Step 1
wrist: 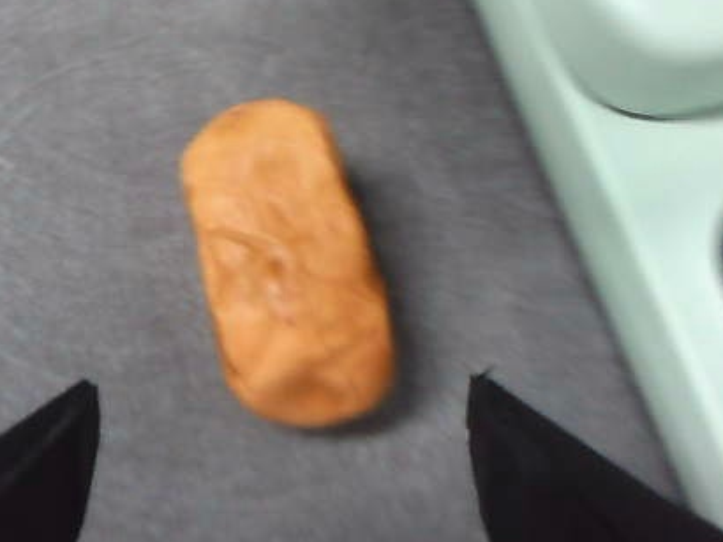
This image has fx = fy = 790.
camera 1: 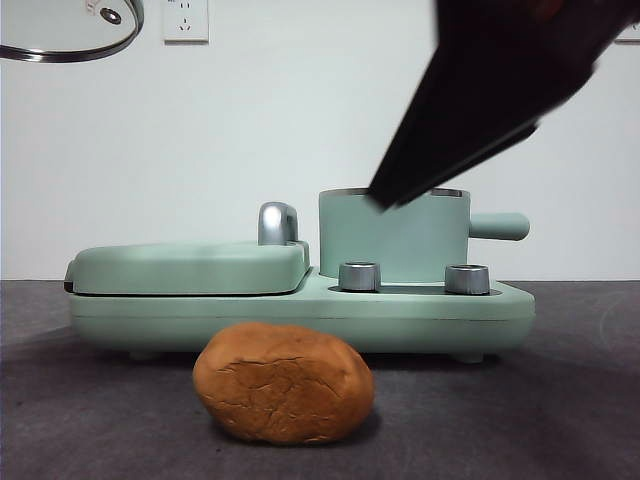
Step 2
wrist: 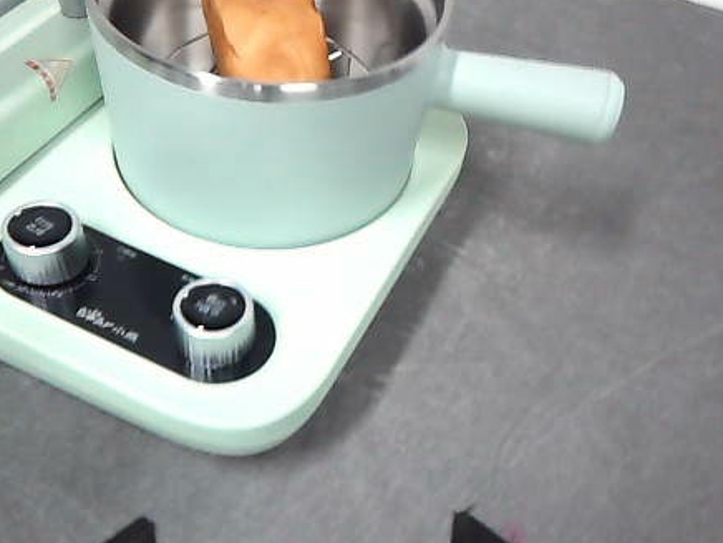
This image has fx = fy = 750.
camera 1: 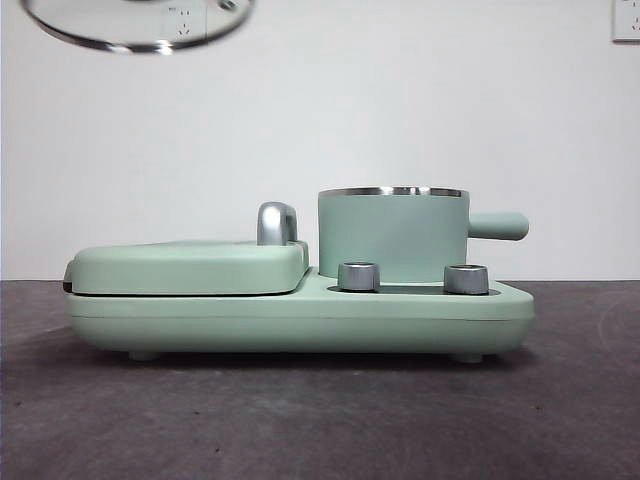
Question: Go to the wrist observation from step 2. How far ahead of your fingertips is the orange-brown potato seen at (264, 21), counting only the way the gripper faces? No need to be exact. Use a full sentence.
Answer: The along-axis distance from the fingertips to the orange-brown potato seen at (264, 21) works out to 25 cm.

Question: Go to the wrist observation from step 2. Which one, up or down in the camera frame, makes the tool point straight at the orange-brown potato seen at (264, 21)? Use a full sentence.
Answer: The gripper, to aim squarely at the orange-brown potato seen at (264, 21), must move in the image up.

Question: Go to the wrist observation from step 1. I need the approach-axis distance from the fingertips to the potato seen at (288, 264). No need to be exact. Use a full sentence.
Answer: Projected onto the approach axis, the distance from the fingertips to the potato seen at (288, 264) comes to 8 cm.

